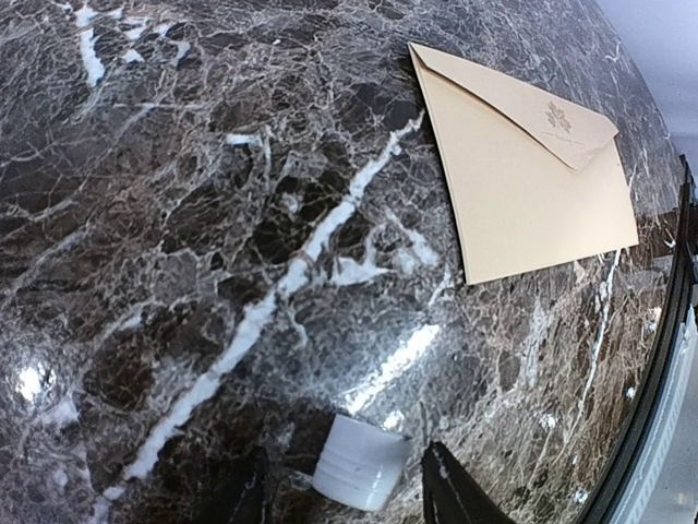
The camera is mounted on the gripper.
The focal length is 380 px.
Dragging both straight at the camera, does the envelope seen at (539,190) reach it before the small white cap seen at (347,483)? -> No.
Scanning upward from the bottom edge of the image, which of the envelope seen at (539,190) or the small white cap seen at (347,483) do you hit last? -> The envelope.
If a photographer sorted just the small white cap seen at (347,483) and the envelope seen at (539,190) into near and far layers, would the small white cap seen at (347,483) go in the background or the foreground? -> The foreground.
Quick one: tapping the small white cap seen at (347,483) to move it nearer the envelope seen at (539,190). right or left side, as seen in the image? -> Left.
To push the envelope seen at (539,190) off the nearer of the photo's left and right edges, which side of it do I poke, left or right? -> Left.
